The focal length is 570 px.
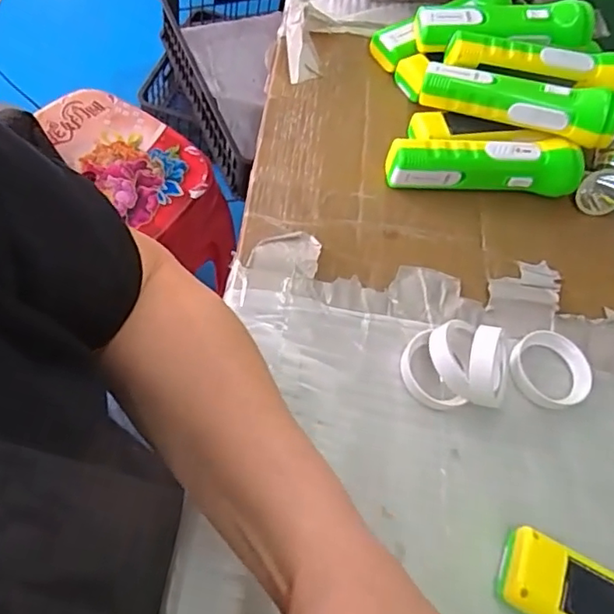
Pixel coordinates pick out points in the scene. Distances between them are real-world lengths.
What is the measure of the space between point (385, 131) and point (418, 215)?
86mm

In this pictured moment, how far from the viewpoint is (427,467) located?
0.40 meters

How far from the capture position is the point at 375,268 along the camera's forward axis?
44.8cm

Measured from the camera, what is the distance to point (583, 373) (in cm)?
42.3

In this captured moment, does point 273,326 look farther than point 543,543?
Yes

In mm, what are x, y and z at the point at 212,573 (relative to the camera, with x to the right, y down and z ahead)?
(-55, 143, 349)

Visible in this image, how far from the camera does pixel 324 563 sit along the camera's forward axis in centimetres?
22.0

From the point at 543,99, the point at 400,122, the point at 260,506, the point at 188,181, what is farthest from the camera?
the point at 188,181

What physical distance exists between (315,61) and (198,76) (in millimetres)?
681

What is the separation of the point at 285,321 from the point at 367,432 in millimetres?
91

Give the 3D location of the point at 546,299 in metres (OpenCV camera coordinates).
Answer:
(0.182, -0.011, 0.451)

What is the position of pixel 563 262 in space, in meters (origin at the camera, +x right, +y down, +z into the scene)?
(0.205, -0.041, 0.469)

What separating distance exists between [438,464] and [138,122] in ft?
1.93

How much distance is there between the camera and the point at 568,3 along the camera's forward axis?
18.60 inches

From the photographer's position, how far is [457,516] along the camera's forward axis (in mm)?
386

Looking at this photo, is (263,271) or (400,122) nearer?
(263,271)

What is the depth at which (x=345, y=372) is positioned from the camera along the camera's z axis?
1.341 feet

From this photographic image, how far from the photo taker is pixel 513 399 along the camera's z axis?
42.0 centimetres

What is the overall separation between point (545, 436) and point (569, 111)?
0.804 ft

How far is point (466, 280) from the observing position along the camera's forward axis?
0.45 meters

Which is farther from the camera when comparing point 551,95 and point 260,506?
point 551,95

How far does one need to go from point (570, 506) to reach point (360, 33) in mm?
445

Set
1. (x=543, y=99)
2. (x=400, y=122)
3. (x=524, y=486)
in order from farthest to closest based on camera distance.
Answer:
(x=400, y=122) > (x=543, y=99) > (x=524, y=486)
